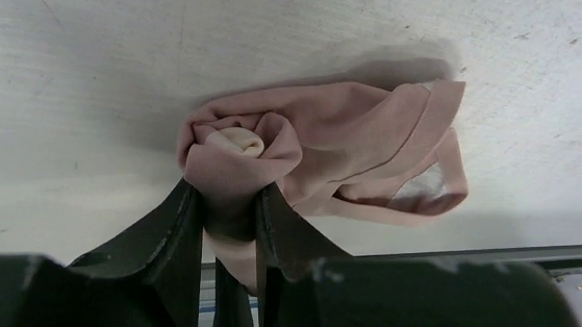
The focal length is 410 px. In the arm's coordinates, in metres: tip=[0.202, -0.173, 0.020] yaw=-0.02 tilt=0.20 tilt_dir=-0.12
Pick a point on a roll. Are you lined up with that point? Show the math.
Roll: pixel (241, 149)
Spot straight below the gripper: (232, 177)
Offset right in the image: about 0.003 m
Offset up in the image: about 0.024 m
Image right, in the arm's axes = (cos(yaw), sin(yaw)) = (cos(-0.02), sin(-0.02)) = (1.000, -0.020)
Image up, in the arm's axes = (-sin(yaw), cos(yaw)) = (0.020, 1.000)
Move = offset right * image right + offset up * image up = 0.003 * (1.000, -0.020) + 0.024 * (0.020, 1.000) = (0.003, 0.024) m
New position = tip + move = (0.202, -0.173) + (0.003, 0.024) = (0.205, -0.149) m
Distance to move = sqrt(0.003^2 + 0.024^2) = 0.024 m
Lined up (within 0.02 m)? 0.024 >= 0.02, so no
